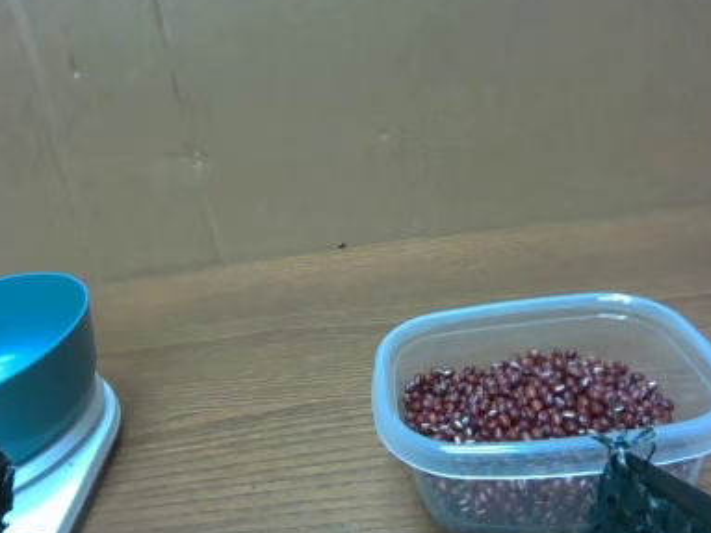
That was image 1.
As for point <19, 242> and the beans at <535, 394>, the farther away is point <19, 242>.
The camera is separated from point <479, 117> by 22.9 in.
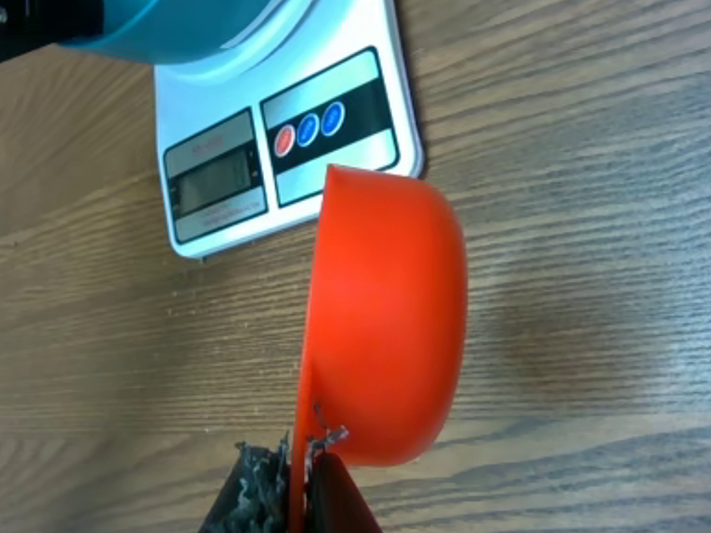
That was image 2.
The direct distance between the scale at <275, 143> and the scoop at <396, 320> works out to 8.3 in.
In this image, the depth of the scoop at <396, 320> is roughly 3.8 in.
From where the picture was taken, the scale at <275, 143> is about 11.4 in away.
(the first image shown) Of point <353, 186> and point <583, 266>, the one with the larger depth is point <353, 186>.
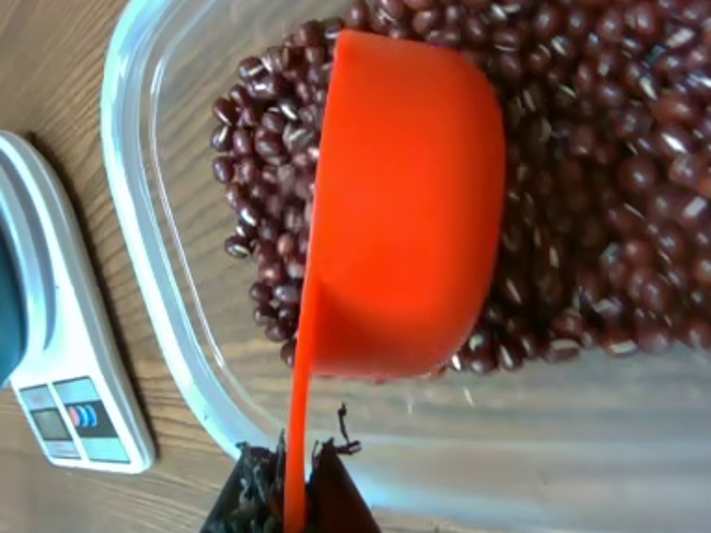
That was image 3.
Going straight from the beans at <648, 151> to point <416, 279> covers 2.1 in.
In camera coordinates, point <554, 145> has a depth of 5.1 in.
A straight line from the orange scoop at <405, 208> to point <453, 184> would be 0.4 in long.
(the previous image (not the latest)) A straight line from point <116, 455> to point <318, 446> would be 12.5 in long.
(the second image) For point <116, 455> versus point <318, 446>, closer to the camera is point <318, 446>.
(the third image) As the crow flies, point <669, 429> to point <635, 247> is 2.3 in.
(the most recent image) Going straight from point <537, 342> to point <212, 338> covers 7.0 in.
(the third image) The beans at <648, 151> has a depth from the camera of 4.6 in.
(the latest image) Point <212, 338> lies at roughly 10.7 in from the camera.
